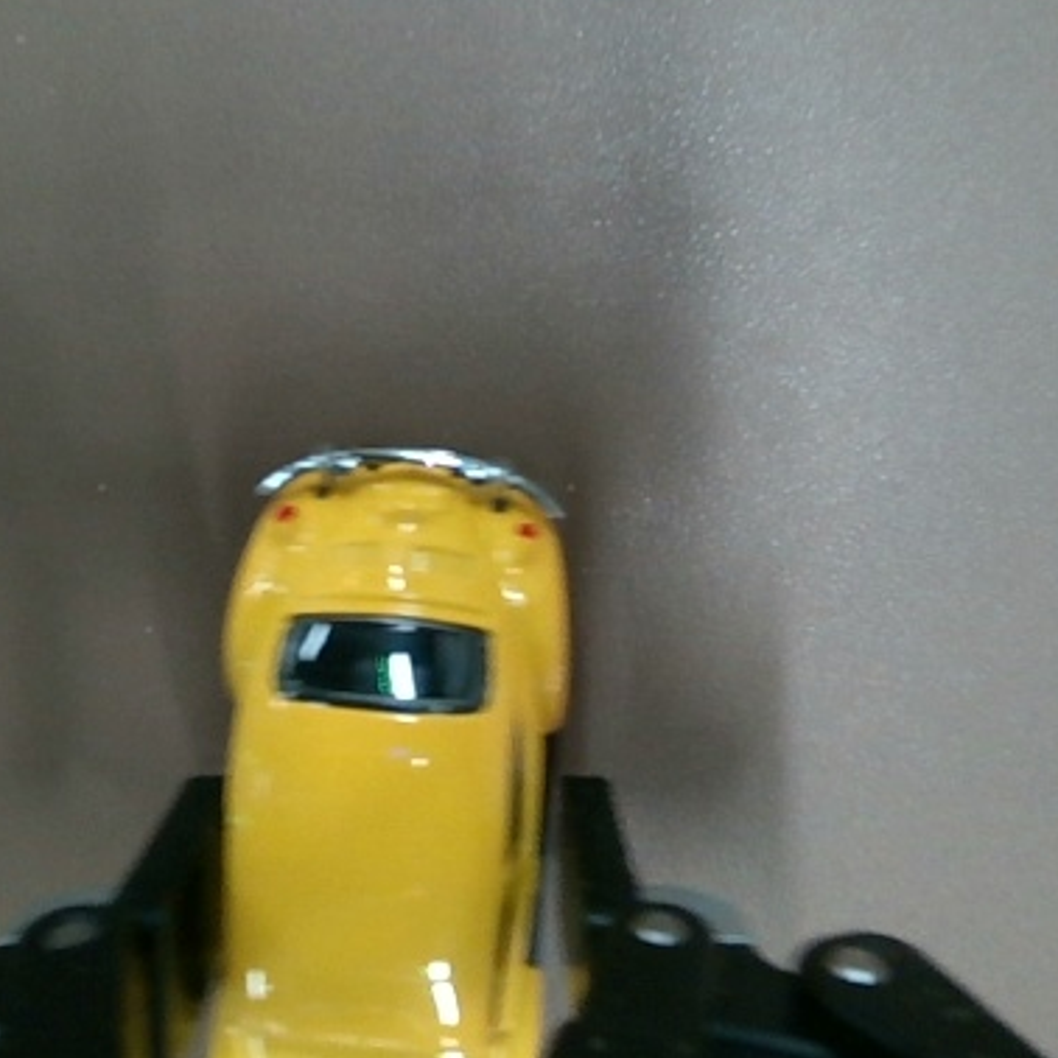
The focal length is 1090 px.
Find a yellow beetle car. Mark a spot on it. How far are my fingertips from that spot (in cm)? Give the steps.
Where the fingertips would meet: at (396, 833), depth ≈ 16.4 cm
Yellow beetle car: at (396, 614), depth ≈ 13.1 cm
Forward = object depth - fingertip depth = 13.1 - 16.4 = -3.3 cm
Right of the fingertips ≈ 0.2 cm
Down from the fingertips ≈ -3.9 cm
Total distance = sqrt(forward^2 + right^2 + down^2) = sqrt((-3.3)^2 + 0.2^2 + (-3.9)^2) = 5.1 cm
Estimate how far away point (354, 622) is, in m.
0.131
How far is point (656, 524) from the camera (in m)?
0.151
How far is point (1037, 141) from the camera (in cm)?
14.0
